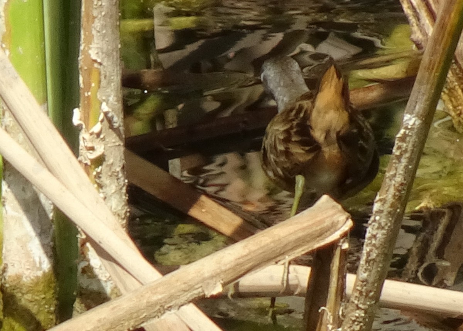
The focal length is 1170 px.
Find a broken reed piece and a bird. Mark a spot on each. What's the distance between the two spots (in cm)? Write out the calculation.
Broken reed piece: at (185, 198), depth ≈ 86.2 cm
Bird: at (315, 135), depth ≈ 81.6 cm
Offset in the image plane ≈ 10.4 cm
Depth offset = 86.2 - 81.6 = 4.6 cm
Distance = √(offset in the image plane² + depth offset²) = √(10.4² + 4.6²) = 11.4 cm
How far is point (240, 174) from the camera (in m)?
1.007
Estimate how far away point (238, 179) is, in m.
0.994
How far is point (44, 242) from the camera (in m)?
0.726
